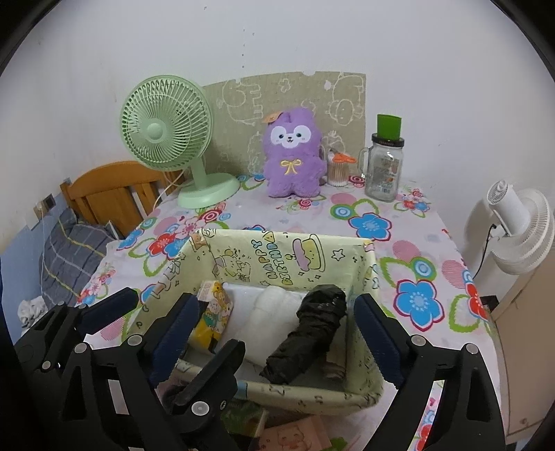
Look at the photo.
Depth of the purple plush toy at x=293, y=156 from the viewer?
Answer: It's 43.8 centimetres away.
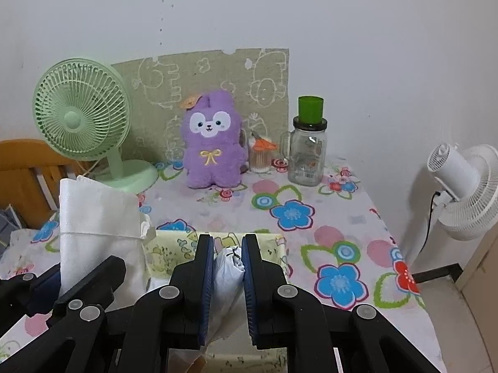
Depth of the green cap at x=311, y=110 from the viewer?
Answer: It's 47.3 centimetres away.
